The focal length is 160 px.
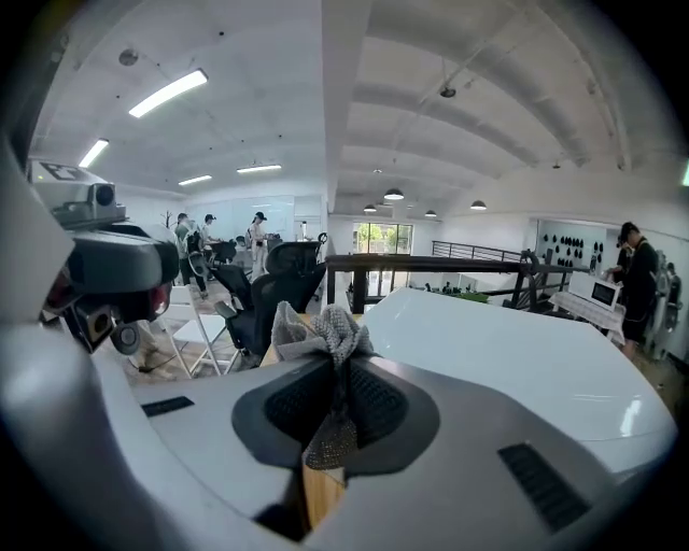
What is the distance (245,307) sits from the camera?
1.477 meters

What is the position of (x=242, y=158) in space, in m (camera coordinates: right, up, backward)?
(-3.213, 3.738, -4.111)

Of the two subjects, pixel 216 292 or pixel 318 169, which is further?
pixel 318 169

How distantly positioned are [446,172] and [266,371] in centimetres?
690.8

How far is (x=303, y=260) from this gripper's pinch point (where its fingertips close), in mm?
757

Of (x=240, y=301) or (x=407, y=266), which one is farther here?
(x=240, y=301)

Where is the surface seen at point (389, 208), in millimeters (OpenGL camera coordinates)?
(2104, 3049, -7006)

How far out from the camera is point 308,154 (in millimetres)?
4316

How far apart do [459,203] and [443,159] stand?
2.967 meters

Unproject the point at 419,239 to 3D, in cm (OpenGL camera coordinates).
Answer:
(380.6, 177.8, -763.5)

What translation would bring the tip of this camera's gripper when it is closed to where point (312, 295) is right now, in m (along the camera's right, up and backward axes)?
(-0.213, -0.095, -1.064)

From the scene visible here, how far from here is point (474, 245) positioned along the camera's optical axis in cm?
572.0

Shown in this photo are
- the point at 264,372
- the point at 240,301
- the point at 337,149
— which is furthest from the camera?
the point at 337,149

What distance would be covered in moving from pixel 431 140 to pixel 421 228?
15.460ft

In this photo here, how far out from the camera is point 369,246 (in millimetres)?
7702

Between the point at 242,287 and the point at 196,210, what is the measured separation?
20.782ft

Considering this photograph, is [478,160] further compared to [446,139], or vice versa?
[478,160]

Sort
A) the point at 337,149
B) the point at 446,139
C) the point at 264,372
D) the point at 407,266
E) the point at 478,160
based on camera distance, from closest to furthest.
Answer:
the point at 264,372 → the point at 407,266 → the point at 337,149 → the point at 446,139 → the point at 478,160

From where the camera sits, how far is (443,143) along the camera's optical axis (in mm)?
3214

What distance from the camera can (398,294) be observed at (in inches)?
12.99

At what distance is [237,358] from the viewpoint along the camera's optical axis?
1.358m

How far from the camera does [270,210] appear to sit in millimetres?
5099

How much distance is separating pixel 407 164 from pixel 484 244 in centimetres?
428.6

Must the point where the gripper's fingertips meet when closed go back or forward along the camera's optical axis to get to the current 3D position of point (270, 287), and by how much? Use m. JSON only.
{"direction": "forward", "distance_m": 0.659}

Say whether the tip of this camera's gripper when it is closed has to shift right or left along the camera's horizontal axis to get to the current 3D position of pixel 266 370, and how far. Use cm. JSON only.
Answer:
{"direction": "left", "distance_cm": 3.3}

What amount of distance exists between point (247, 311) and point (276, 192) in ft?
16.233

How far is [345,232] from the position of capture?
756.4 cm
